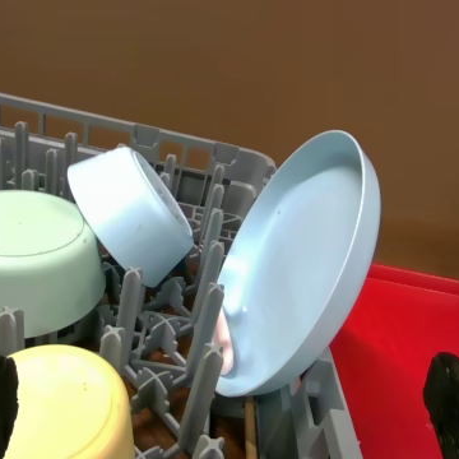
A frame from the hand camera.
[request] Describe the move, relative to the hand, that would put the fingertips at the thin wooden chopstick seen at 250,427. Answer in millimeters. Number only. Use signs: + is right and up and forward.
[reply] (+19, -153, +107)
